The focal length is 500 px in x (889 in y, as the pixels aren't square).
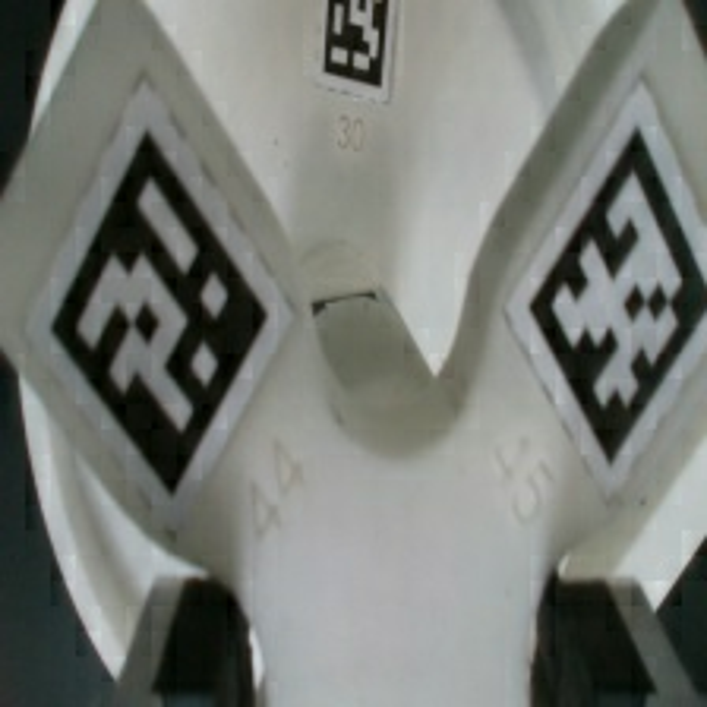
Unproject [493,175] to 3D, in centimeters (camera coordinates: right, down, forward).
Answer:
(5.0, -3.6, 18.3)

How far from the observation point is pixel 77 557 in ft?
0.582

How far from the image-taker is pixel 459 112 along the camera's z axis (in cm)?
17.8

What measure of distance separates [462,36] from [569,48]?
0.037m

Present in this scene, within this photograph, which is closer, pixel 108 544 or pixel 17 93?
pixel 17 93

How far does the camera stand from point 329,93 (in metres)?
0.171

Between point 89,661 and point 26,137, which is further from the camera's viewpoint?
point 89,661

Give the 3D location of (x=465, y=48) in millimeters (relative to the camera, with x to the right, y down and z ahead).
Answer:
(37, -59, 175)

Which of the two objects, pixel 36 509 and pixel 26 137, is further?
pixel 36 509

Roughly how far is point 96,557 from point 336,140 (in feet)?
0.395

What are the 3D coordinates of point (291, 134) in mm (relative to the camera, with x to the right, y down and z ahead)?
(-23, -41, 172)

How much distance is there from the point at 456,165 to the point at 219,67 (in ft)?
0.276

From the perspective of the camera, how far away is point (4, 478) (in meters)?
0.182

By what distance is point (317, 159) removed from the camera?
0.174 m

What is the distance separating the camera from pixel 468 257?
0.186 m

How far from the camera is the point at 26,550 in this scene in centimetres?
18.7

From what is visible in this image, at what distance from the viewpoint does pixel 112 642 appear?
0.183 meters

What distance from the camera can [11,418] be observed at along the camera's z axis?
0.587ft

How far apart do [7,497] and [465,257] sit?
0.176 metres

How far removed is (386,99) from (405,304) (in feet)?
0.139

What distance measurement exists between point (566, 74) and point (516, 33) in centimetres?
2.0
